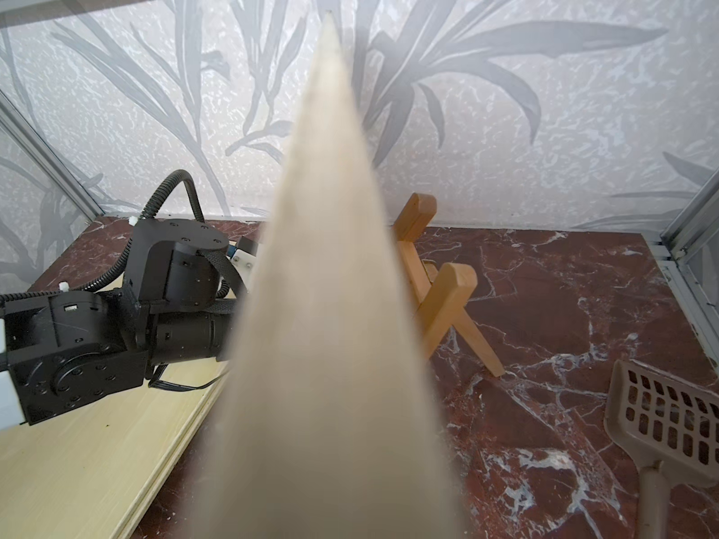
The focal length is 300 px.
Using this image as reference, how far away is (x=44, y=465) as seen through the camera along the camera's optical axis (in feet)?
0.921

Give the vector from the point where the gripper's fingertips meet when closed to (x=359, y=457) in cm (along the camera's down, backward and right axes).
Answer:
(4.2, -6.7, 0.9)

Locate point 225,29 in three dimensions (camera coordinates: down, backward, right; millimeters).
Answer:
(-319, -415, -192)

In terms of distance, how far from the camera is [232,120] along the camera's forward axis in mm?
512

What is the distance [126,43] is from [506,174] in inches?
24.90

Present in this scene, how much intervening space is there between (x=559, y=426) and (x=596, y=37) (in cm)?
41.5

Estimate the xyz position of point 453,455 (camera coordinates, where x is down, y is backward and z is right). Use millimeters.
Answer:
(192, -347, 101)

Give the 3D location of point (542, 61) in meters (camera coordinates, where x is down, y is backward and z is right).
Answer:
(-0.240, -0.404, 0.223)

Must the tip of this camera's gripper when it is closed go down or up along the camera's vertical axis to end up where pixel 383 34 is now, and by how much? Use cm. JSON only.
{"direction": "up", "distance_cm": 33.7}

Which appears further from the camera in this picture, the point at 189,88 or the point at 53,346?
the point at 189,88

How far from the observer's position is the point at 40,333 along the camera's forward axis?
0.587 ft

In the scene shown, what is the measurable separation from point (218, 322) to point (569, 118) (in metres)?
0.509

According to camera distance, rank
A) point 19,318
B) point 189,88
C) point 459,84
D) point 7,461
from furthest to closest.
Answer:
point 189,88 → point 459,84 → point 7,461 → point 19,318

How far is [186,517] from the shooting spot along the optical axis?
31.8 centimetres

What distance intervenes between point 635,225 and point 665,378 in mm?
260

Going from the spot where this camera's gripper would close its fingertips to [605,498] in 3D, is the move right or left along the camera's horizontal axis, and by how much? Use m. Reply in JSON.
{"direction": "right", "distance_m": 0.245}

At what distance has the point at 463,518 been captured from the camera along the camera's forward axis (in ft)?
1.023

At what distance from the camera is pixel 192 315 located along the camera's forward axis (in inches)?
10.55

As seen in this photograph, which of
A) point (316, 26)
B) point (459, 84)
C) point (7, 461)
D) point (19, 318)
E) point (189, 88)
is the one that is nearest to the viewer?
point (19, 318)

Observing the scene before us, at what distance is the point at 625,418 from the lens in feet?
1.115

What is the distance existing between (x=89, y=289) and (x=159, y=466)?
0.588 ft

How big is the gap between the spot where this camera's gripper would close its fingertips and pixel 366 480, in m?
0.083

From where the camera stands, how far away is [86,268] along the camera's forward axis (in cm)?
58.0

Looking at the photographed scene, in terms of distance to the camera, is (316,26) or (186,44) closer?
(316,26)

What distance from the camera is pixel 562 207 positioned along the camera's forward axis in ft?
1.772

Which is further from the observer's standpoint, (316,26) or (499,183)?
(499,183)

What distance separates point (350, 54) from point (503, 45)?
0.192 meters
